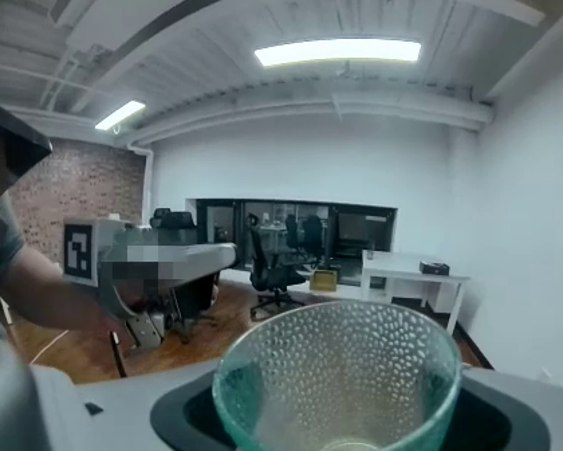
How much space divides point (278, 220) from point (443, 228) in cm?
228.5

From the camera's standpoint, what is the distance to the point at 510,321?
0.717 meters

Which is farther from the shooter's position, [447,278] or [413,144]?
[413,144]

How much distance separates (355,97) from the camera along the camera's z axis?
174.6cm

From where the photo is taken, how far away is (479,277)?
123.6 cm

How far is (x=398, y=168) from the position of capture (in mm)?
2195

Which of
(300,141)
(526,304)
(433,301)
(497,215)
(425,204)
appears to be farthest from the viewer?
(300,141)

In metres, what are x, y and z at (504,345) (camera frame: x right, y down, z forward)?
(1.529, 0.813, 0.699)

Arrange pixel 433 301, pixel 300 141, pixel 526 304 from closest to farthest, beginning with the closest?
pixel 526 304
pixel 433 301
pixel 300 141

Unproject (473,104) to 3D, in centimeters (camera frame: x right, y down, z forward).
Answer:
(164.3, -124.5, 123.3)

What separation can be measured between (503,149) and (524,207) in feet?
1.979

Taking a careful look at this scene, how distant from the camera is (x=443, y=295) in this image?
5.304ft

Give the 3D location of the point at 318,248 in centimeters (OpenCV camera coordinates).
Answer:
(52.7, 33.6, 291.2)

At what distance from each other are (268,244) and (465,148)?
115.21 inches

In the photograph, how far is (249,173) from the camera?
119.82 inches

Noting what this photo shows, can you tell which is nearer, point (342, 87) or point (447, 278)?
point (447, 278)

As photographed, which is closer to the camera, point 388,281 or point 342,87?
point 342,87

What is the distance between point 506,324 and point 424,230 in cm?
148.1

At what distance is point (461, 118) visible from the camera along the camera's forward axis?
55.85 inches

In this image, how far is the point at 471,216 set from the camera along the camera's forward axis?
1518mm

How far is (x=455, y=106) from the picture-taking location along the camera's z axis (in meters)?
1.328

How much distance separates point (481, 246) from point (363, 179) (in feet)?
5.128

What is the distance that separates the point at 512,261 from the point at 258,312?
2.460 m
